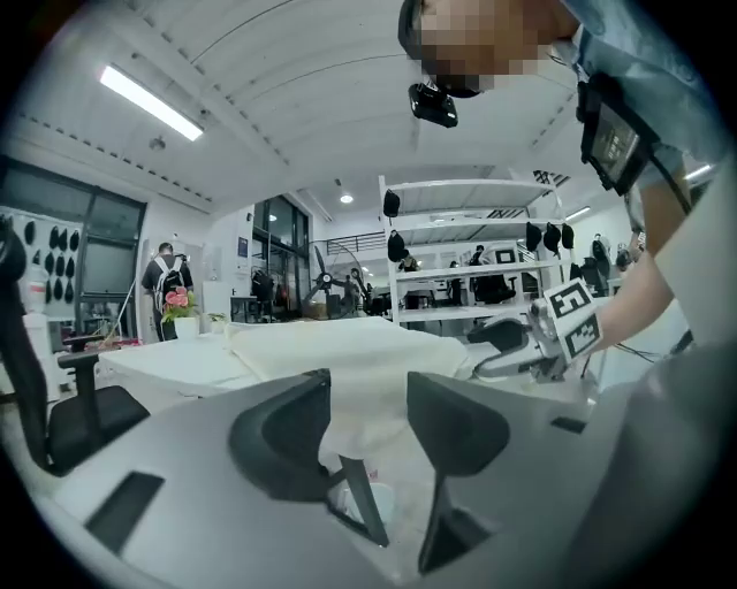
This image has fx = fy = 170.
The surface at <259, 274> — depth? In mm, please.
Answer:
About 3844 millimeters
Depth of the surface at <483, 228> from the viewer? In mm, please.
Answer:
About 1472 millimeters
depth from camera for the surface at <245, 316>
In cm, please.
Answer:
About 335 centimeters
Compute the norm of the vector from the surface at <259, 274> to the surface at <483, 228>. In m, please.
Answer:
About 4.45 meters
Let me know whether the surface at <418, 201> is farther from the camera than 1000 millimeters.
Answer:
Yes
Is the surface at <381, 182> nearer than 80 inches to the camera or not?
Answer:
Yes
